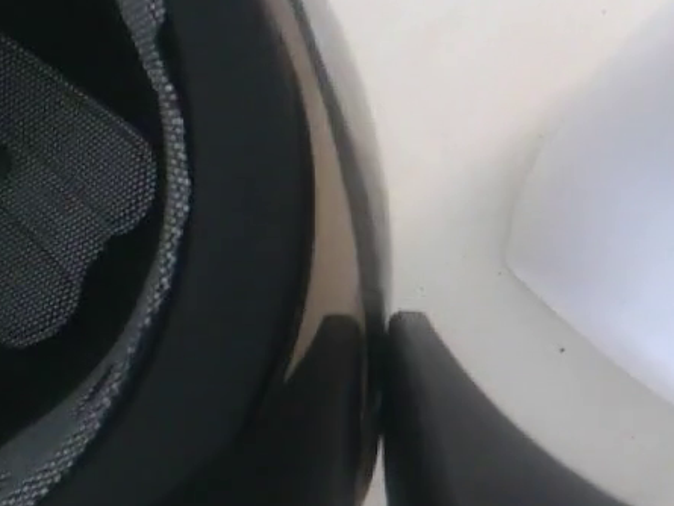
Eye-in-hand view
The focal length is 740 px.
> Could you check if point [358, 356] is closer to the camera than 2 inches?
no
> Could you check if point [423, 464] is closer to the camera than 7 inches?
yes
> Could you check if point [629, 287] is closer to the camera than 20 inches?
yes
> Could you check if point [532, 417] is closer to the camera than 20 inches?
yes
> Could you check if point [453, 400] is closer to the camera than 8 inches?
yes
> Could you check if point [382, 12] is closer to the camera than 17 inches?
yes
